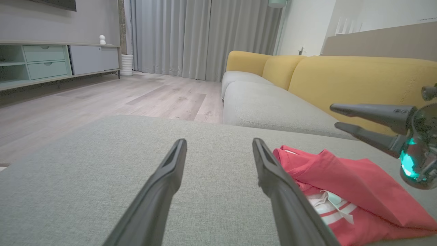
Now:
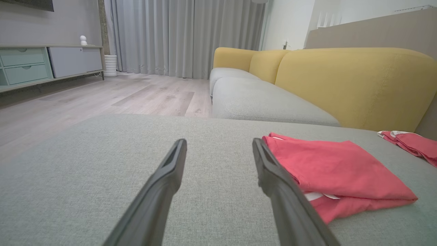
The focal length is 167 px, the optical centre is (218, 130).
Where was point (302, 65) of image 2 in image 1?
[318, 73]
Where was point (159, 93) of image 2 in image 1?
[172, 93]
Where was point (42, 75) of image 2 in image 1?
[61, 72]
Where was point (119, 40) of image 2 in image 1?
[136, 40]
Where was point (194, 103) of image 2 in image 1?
[205, 105]
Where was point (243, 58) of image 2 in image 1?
[257, 62]
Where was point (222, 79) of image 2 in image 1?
[235, 83]
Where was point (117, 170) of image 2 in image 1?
[124, 176]
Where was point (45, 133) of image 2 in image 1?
[61, 128]
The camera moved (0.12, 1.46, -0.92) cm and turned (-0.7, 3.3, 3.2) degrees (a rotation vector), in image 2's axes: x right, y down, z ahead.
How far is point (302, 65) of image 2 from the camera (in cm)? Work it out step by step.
In image 1: (318, 73)
Lens distortion: small
Without the rotation = (318, 73) rotated by (0.7, -3.3, -3.2) degrees = (303, 67)
Parallax in y = 67 − 65 = 2 px, too small to triangulate
Depth by eye ≈ 120.4 cm
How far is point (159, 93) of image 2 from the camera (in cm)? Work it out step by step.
In image 1: (172, 93)
Lens distortion: small
Without the rotation = (172, 93) rotated by (0.7, -3.3, -3.2) degrees = (159, 93)
Parallax in x = 159 − 159 = 0 px, too small to triangulate
Depth by eye ≈ 216.6 cm
